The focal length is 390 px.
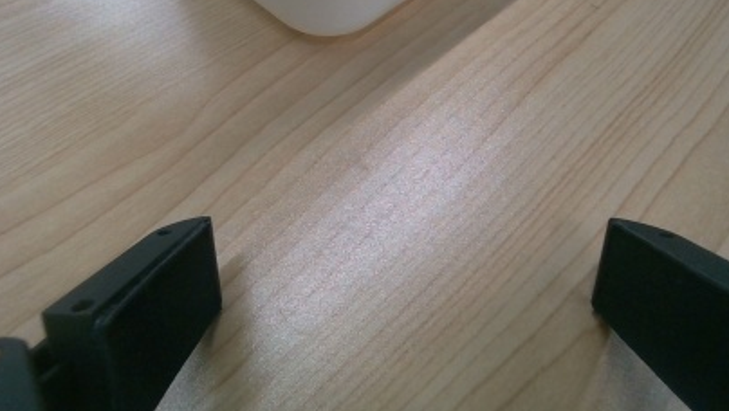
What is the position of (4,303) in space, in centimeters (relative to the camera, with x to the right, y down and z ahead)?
(-9.1, 2.5, 10.0)

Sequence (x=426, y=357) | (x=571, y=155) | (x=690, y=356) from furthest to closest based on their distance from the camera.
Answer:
(x=571, y=155)
(x=426, y=357)
(x=690, y=356)

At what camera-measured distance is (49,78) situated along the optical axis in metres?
0.13

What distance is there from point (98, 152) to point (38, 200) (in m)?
0.02

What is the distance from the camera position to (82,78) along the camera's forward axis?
13.4cm

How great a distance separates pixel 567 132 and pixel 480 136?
0.088 ft

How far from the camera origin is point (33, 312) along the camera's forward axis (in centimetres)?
9.8

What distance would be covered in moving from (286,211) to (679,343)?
0.296 ft

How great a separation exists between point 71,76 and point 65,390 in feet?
0.40

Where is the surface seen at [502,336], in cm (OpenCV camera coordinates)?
(3.3, 3.1, 9.3)

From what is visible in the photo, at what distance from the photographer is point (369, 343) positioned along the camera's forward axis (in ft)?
0.30

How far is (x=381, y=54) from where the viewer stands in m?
0.14

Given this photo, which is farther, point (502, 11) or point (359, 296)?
point (502, 11)

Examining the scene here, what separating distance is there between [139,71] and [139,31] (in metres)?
0.02

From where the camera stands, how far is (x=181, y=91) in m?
0.13

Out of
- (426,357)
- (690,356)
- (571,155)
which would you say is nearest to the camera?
(690,356)

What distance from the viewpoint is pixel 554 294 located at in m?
0.10

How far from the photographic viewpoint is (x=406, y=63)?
13.3 centimetres

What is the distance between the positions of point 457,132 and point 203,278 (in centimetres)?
8.2

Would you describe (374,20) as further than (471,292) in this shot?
Yes

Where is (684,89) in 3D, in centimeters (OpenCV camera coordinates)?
(10.5, -3.8, 12.5)

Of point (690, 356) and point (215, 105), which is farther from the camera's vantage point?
point (215, 105)

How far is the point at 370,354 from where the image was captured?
9.2 centimetres
